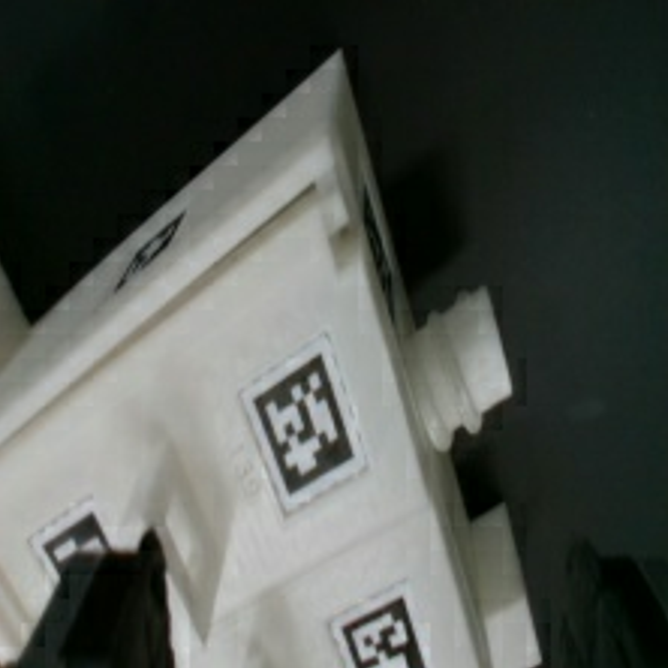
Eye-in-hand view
Q1. Pick the farther one: the round peg @ column 464, row 359 or pixel column 513, row 630.
A1. Pixel column 513, row 630

Q2. distance from camera to pixel column 16, row 537?
A2. 5.5 inches

Q3. I'm trying to tell which is farther from the camera, pixel column 359, row 494 or pixel column 558, row 85.
A3. Pixel column 558, row 85

Q4. depth check: pixel column 10, row 528 beyond pixel column 55, row 139?
A4. No

Q5. how far away is pixel column 359, row 494 from pixel column 16, row 537
A5. 4.0 inches

Q6. The round peg @ column 464, row 359 from pixel column 284, row 37, distance?
A6. 3.1 inches

Q7. Quick one: depth of pixel column 284, row 37?
A7. 6.0 inches

